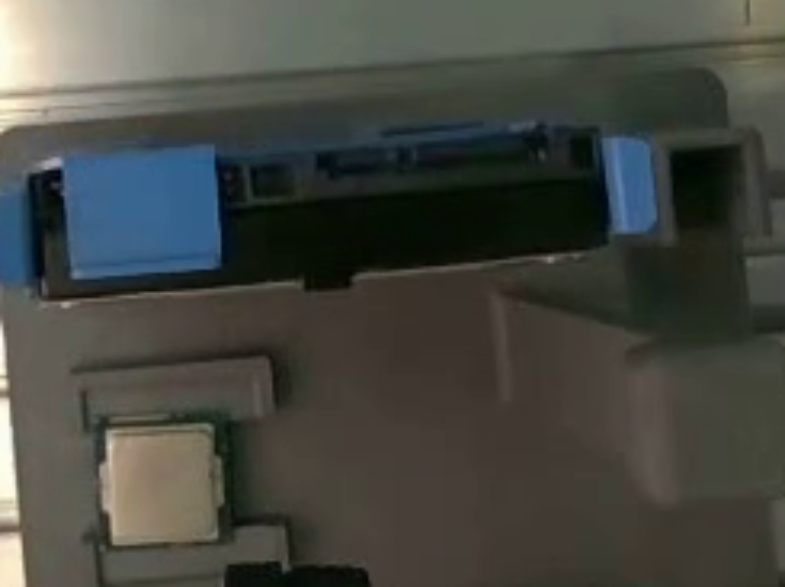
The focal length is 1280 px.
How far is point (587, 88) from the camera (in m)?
0.376
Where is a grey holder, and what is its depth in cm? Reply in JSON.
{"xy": [472, 444], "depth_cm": 36.7}
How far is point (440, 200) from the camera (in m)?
0.222
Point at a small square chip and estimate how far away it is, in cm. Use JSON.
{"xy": [158, 479], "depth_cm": 35.1}
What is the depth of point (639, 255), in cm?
37.2
